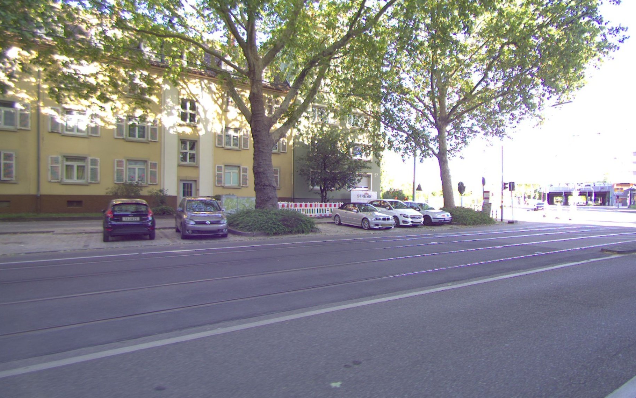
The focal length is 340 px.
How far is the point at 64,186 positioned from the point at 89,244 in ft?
44.7

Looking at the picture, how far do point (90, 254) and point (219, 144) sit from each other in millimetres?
18899

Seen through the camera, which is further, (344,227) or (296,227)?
(344,227)

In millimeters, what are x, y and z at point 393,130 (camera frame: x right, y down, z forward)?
(5672, -4930, 25577)

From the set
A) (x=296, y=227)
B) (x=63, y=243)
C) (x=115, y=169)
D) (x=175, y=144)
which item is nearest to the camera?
(x=63, y=243)

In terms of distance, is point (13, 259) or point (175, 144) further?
point (175, 144)

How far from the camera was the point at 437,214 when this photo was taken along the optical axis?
21020mm

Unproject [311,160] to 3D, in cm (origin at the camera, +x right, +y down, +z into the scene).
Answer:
(-48, -283, 2626)

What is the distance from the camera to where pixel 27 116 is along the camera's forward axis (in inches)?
829

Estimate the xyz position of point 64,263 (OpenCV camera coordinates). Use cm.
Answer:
(-561, 136, 774)

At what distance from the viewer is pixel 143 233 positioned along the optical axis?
12926 millimetres

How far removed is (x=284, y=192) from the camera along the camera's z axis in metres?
30.1

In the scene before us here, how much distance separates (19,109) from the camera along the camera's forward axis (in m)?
20.9

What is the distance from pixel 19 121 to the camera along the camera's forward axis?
20848 millimetres

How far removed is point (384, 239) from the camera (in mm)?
12232

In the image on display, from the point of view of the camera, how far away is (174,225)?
15.5 meters

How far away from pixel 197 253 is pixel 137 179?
1806 centimetres

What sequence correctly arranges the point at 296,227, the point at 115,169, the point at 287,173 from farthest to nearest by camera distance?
the point at 287,173 > the point at 115,169 > the point at 296,227

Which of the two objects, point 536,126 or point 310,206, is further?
point 536,126

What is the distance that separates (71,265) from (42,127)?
62.6 ft

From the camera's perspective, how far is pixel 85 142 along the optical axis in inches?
891

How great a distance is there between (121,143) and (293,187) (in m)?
13.2

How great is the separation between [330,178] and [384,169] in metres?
46.5
